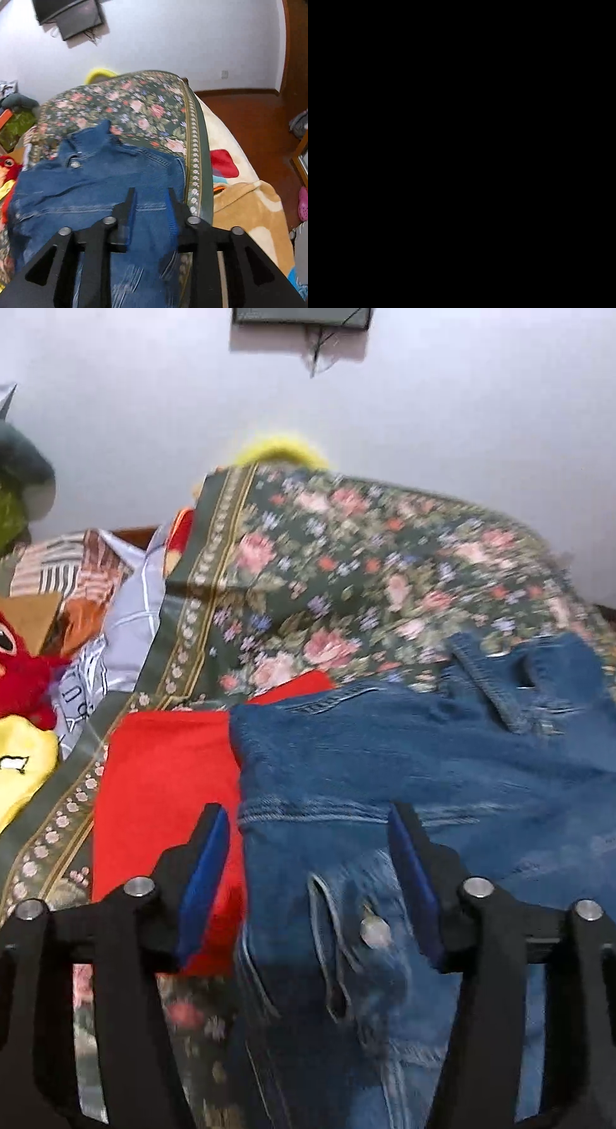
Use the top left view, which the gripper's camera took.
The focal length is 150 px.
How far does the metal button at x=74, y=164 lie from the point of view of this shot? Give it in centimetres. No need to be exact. 32 cm
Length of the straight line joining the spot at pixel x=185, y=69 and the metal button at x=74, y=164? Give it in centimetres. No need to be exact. 135 cm
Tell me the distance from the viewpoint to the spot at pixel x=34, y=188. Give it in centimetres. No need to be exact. 28 cm
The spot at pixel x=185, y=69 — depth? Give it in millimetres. 1238 mm
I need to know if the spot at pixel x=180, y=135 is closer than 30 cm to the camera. no
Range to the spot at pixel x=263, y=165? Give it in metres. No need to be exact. 0.81 m
